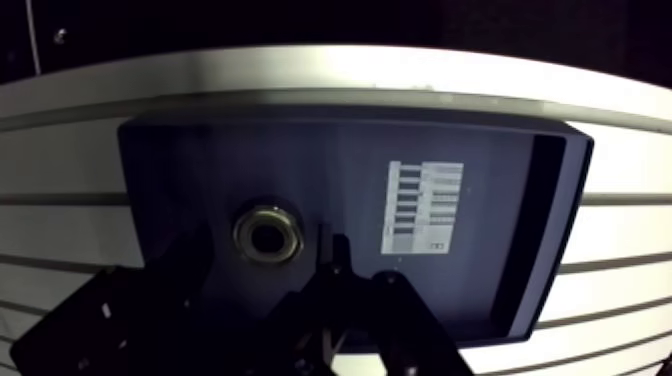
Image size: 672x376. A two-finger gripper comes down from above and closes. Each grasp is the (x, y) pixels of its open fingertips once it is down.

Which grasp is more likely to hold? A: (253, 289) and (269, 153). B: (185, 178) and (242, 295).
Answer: A

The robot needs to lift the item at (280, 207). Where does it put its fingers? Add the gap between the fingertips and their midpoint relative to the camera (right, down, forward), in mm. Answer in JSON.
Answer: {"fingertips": [[260, 178], [272, 269]], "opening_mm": 50, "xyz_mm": [-32, 14, 183]}

